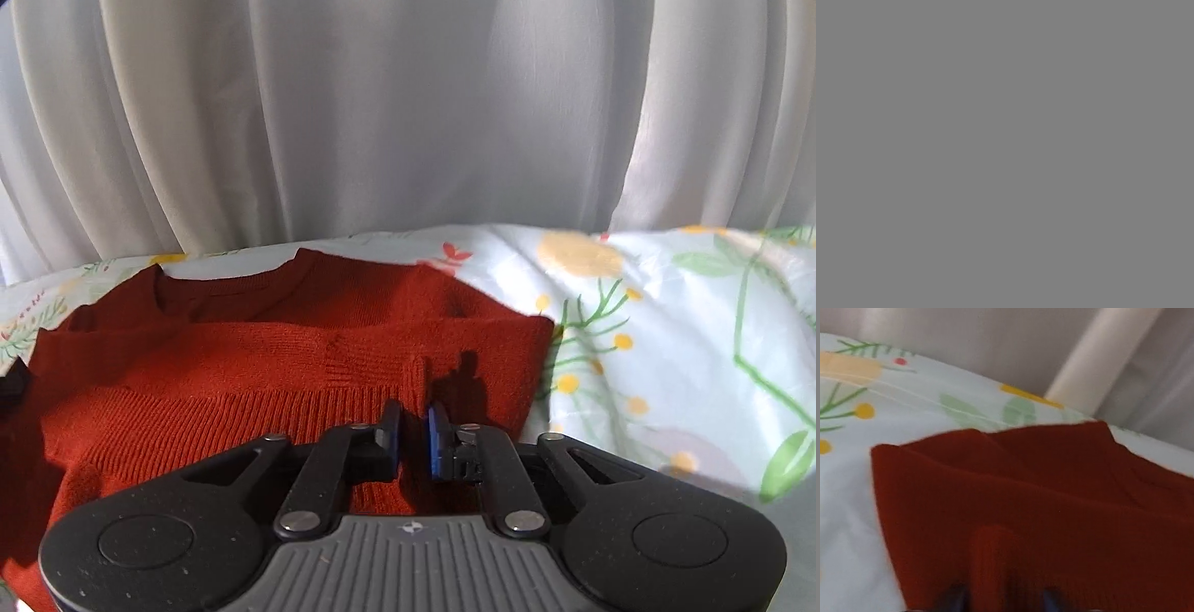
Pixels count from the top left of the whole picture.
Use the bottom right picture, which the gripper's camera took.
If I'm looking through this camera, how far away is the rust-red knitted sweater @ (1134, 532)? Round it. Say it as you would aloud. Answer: twenty-three centimetres
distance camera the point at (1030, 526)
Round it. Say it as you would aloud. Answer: twenty centimetres
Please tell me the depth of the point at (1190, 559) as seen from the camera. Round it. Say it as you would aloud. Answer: twenty-three centimetres
